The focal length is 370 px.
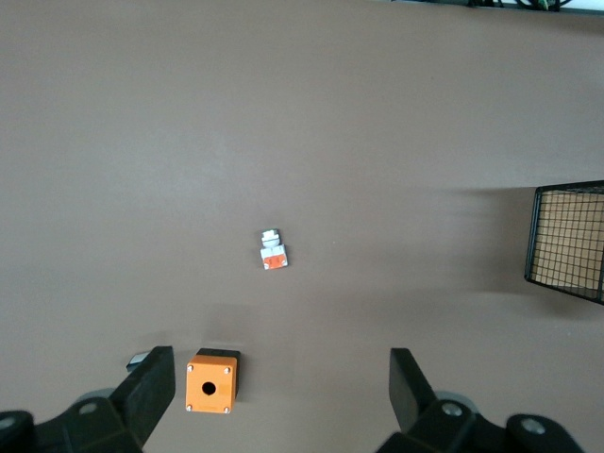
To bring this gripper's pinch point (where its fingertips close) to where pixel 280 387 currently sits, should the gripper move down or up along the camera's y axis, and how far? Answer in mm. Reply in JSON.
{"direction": "down", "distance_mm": 209}

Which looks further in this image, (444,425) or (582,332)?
(582,332)

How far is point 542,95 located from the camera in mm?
594

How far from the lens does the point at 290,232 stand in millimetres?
614

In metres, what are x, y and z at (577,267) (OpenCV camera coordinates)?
(0.378, 0.051, 0.504)

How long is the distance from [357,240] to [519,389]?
1.249 ft

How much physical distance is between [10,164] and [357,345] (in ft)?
2.176

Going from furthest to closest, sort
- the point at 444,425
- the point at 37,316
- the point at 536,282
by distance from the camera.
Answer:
the point at 37,316 → the point at 536,282 → the point at 444,425

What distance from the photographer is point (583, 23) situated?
587 millimetres

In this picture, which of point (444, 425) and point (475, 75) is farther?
point (475, 75)

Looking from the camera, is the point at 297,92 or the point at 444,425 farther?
the point at 297,92

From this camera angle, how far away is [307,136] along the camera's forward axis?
60.4 cm

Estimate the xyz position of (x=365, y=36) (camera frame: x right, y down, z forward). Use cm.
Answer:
(9.9, -31.7, 59.4)

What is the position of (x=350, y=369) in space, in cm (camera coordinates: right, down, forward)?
(7.8, 23.8, 62.6)

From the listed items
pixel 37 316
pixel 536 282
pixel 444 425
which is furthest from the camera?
pixel 37 316

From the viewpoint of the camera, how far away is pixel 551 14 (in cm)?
58.8

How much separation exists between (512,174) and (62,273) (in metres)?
0.778

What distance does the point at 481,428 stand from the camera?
10.2 centimetres

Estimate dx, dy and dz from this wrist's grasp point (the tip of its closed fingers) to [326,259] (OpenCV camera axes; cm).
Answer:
(4.6, -1.4, 45.1)

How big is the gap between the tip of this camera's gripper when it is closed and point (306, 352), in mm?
484

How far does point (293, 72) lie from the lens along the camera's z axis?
1.965ft

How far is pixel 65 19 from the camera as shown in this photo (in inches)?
23.59

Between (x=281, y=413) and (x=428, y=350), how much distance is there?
27.6 cm

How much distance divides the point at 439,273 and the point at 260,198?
326 mm

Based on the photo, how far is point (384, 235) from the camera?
2.005 ft

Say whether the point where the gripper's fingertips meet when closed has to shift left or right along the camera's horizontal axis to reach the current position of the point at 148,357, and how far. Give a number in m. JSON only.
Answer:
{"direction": "left", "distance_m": 0.049}

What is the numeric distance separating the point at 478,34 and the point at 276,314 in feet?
1.870
